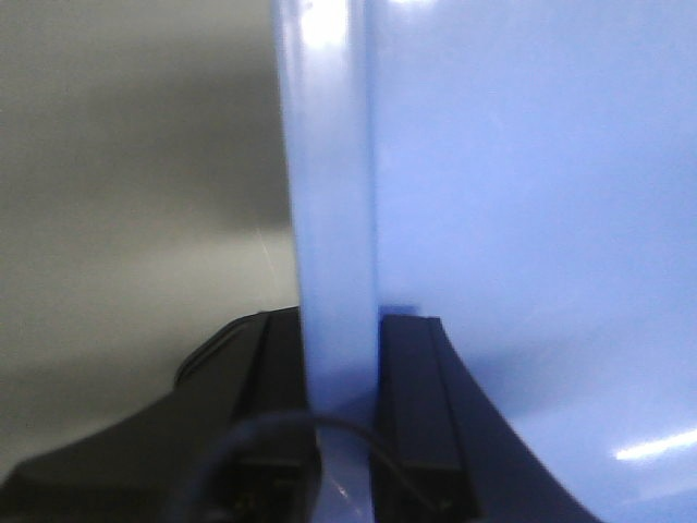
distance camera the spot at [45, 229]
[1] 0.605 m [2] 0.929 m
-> [2]
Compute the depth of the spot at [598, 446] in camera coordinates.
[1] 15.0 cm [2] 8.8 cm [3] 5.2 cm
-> [1]
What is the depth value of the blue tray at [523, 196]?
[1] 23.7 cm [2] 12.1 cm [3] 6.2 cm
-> [2]
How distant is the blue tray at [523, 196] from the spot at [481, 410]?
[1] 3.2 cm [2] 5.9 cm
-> [2]
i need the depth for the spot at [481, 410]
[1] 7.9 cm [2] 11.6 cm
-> [1]
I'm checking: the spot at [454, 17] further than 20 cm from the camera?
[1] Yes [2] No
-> [2]
